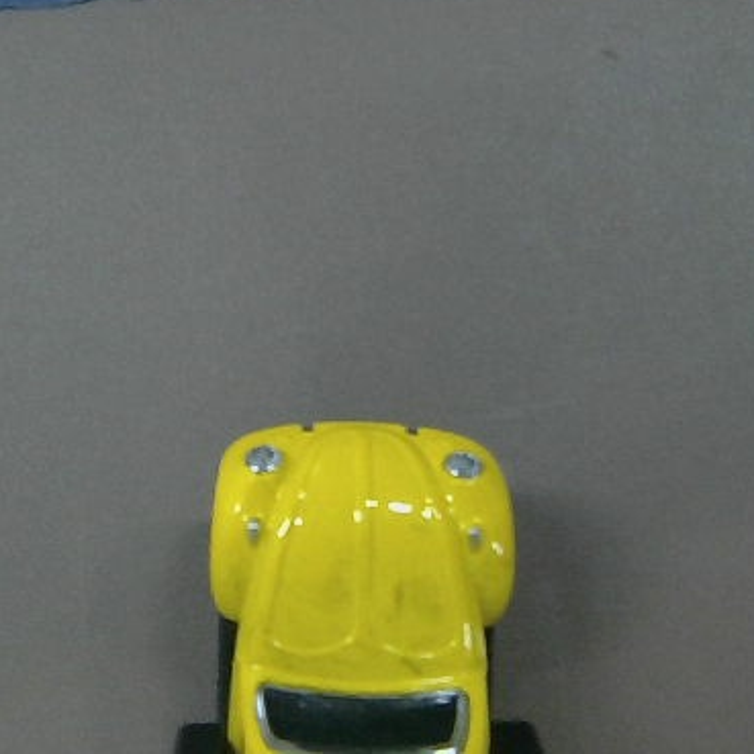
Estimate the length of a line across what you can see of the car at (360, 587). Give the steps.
Physical size ≈ 4.4 cm
Edges: (211, 587), (511, 587)
Apparent size = 511 - 211 = 300 px
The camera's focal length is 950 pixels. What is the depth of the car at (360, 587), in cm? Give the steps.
Distance from the camera = focal length * physical size / apparent size = 950 * 4.4 / 300 = 13.9 cm
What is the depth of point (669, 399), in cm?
18.7
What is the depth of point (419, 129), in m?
0.204
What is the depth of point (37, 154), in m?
0.208
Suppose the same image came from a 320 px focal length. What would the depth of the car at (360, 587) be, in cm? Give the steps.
Distance from the camera = focal length * physical size / apparent size = 320 * 4.4 / 300 = 4.7 cm
